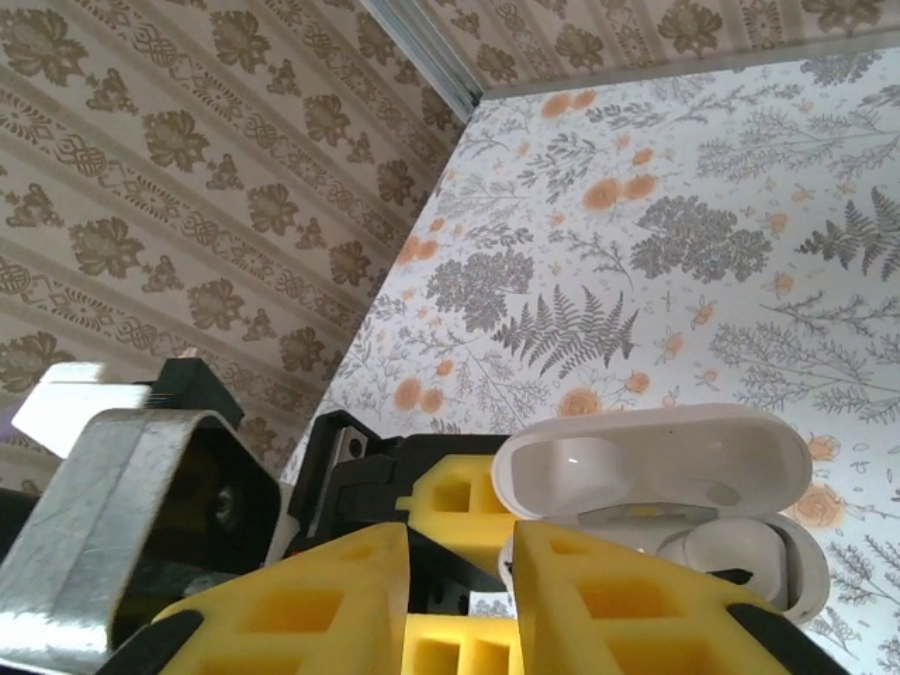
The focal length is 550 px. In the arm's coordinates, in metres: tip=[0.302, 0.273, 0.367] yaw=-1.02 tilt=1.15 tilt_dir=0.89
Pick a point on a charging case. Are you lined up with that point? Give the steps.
Charging case: at (633, 478)
Where the gripper would land if lowered straight down: (806, 658)
Gap right in the image: about 0.020 m, ignoring height (the point only appears left of the landing spot because of the viewpoint)
Gap up in the image: about 0.018 m
Image right, in the arm's axes = (cos(yaw), sin(yaw)) = (cos(-1.02), sin(-1.02)) = (0.523, -0.852)
Image up, in the arm's axes = (-sin(yaw), cos(yaw)) = (0.852, 0.523)
Move = gap right * image right + gap up * image up = 0.020 * (0.523, -0.852) + 0.018 * (0.852, 0.523) = (0.026, -0.008) m
Target = tip + move = (0.302, 0.273) + (0.026, -0.008) = (0.328, 0.265) m
Distance to move = sqrt(0.026^2 + (-0.008)^2) = 0.027 m
Lined up (within 0.02 m)? 0.027 >= 0.02, so no
